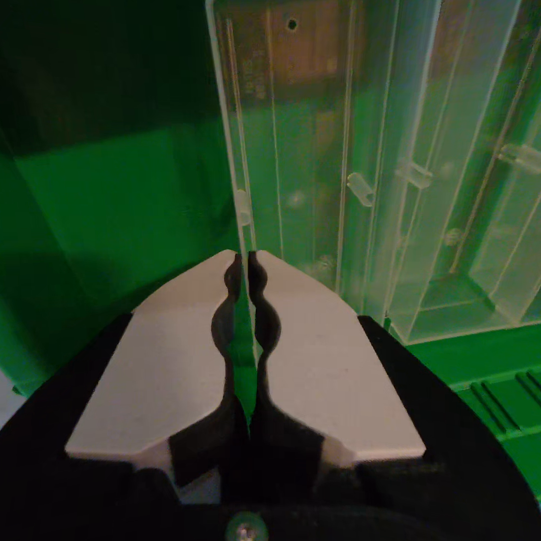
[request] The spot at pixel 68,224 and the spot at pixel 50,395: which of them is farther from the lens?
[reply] spot at pixel 68,224
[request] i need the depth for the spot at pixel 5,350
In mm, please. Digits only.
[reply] 118
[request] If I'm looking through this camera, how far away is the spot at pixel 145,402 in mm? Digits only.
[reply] 70
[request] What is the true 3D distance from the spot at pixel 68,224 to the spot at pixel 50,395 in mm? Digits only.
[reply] 96
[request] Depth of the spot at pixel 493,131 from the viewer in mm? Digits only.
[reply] 165
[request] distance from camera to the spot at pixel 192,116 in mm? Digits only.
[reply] 134
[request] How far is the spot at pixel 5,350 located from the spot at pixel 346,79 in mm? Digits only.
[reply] 151
